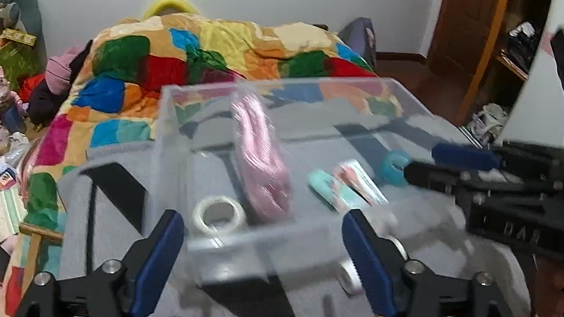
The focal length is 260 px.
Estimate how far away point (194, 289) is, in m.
0.166
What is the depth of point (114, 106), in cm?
52.8
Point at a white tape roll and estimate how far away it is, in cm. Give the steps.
Position in the image: (219, 215)
Opposite edges: (193, 221), (243, 210)
Size in pixels = √((243 − 193)² + (221 − 210)²) = 51 px
Physical size ≈ 3.8 cm
Distance = focal length × physical size / size in pixels = 260 × 3.8 / 51 = 19.4 cm
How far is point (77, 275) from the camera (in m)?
0.155
